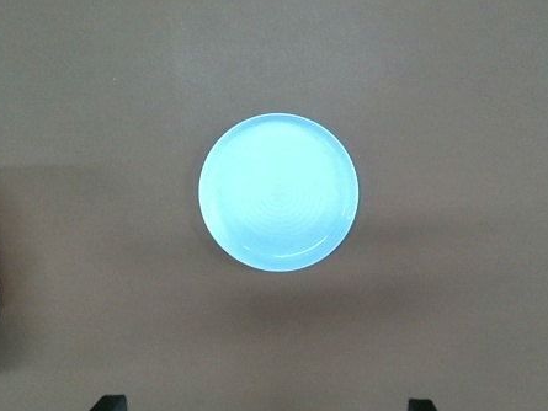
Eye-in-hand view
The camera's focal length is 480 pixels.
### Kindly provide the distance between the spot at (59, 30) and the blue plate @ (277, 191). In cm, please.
29.9

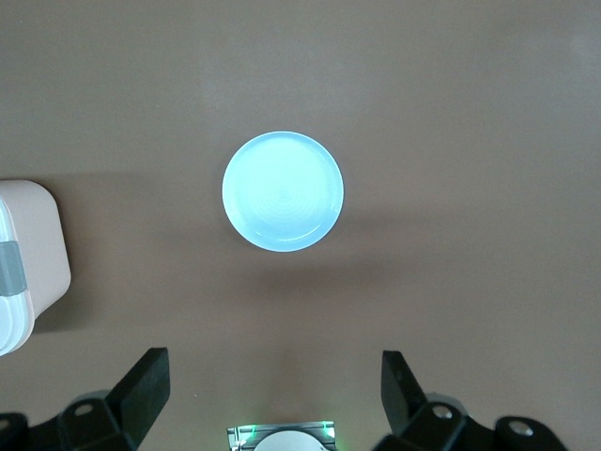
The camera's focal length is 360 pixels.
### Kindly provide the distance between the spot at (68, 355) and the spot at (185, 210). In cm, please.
33.7

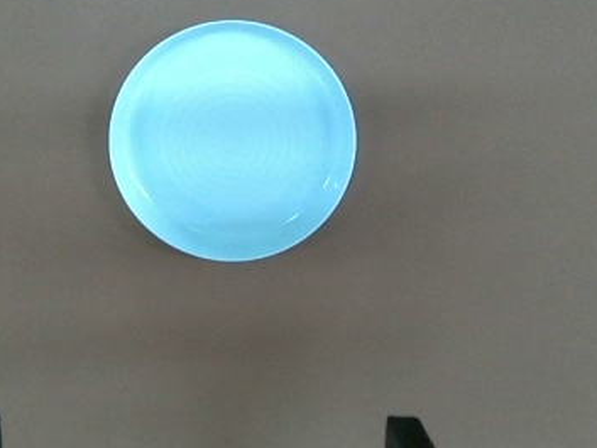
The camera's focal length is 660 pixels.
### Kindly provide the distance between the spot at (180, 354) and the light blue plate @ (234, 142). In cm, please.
19.2

